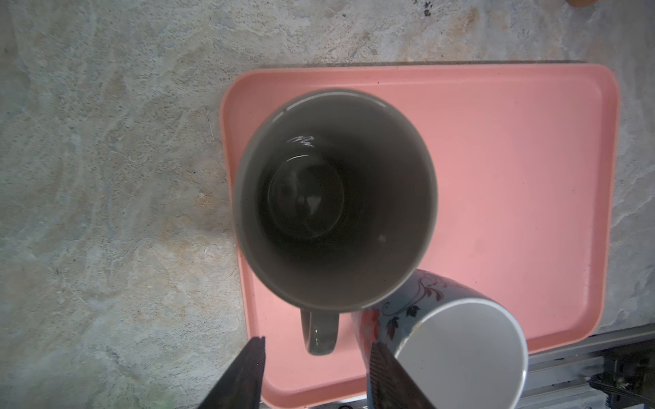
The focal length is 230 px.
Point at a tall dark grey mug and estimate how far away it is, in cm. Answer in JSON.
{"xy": [335, 183], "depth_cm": 18.8}
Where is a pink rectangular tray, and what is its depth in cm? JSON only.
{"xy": [517, 126], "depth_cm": 22.3}
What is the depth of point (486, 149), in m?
0.219
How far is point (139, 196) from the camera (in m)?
0.177
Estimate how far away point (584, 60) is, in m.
0.230
